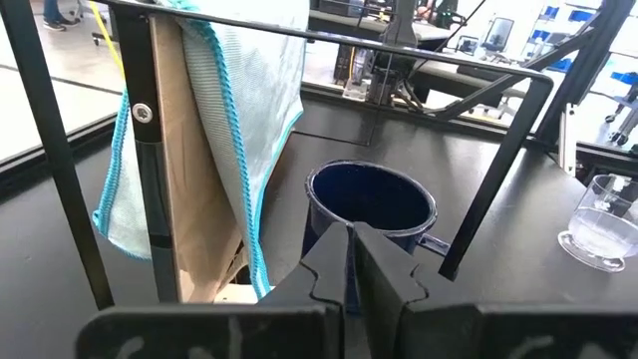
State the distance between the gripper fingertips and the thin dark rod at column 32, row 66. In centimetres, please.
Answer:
Roughly 13.0 cm
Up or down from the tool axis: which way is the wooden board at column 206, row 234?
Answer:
Down
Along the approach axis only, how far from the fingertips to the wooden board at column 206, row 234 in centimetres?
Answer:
Roughly 7.3 cm
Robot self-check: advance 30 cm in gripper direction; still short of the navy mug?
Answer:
No
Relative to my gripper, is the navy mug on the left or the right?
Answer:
Right
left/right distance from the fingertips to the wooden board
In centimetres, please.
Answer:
Left by 7.9 cm
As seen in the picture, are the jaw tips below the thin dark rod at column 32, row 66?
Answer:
Yes
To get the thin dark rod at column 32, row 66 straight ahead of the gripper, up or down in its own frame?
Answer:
Up
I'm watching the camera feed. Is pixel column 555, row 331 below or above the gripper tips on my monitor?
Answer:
Below
